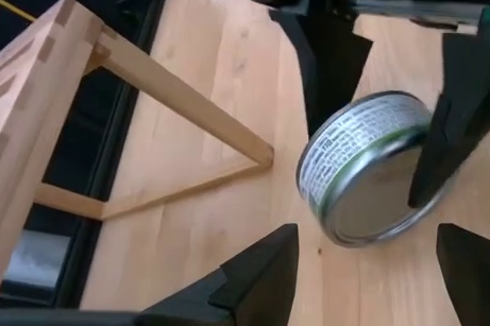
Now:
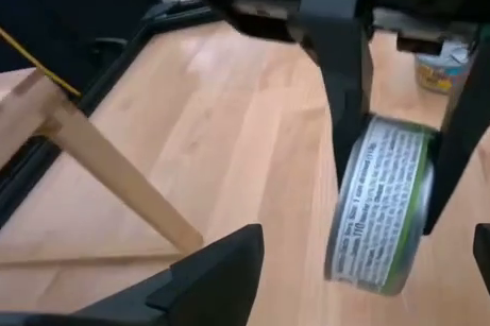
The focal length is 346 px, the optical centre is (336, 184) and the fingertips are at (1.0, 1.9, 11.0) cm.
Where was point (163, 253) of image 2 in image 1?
[243, 168]
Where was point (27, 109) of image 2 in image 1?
[74, 38]
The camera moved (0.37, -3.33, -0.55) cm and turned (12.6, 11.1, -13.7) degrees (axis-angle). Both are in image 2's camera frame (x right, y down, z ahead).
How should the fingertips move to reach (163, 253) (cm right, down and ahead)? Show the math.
In image 1: (243, 168)
Lens distortion: small
Without the rotation = (243, 168) rotated by (-12.6, -11.1, 13.7) degrees = (163, 214)
Parallax in y = 214 - 253 = -39 px
Pixels from centre = 214 - 184 = 30 px
Depth = (focal length * move down - pixels from centre * move ahead) / parallax = (346 * (-3.33) - 30 * (-0.55)) / (-39) = (-1152.18 - (-16.5)) / (-39) = -1135.68 / (-39) = 29.1 cm
Right of the camera ~ -14.8 cm
Down from the camera ~ 5.8 cm
From the fingertips = (right, down, depth) - fingertips = (-14.8, 5.8, 29.1) - (1.0, 1.9, 11.0) = (-15.8, 3.9, 18.1) cm
Would closing now pinch that exact spot? no
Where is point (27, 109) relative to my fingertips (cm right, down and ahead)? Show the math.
In image 1: (74, 38)
Lens distortion: small
Without the rotation = (74, 38) rotated by (-12.6, -11.1, 13.7) degrees = (22, 36)
Parallax in y = 36 - 109 = -73 px
Pixels from centre = 36 - 184 = -148 px
Depth = (focal length * move down - pixels from centre * move ahead) / parallax = (346 * (-3.33) - (-148) * (-0.55)) / (-73) = (-1152.18 - 81.4) / (-73) = -1233.58 / (-73) = 16.9 cm
Right of the camera ~ -15.4 cm
Down from the camera ~ -3.7 cm
From the fingertips = (right, down, depth) - fingertips = (-15.4, -3.7, 16.9) - (1.0, 1.9, 11.0) = (-16.4, -5.6, 5.9) cm
Would closing now pinch that exact spot? no
